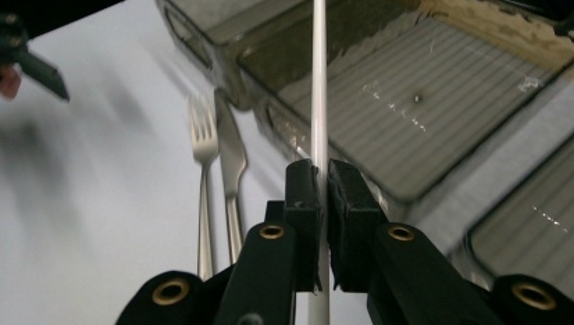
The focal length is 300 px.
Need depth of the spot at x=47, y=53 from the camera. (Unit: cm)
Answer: Around 38.2 centimeters
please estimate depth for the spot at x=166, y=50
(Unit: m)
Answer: Around 0.355 meters
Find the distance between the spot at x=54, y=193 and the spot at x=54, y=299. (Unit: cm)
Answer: Around 9.4 centimeters
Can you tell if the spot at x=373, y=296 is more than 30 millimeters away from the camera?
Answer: Yes
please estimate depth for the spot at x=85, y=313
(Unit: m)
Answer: Around 0.203 meters
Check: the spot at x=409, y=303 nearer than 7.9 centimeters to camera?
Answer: Yes
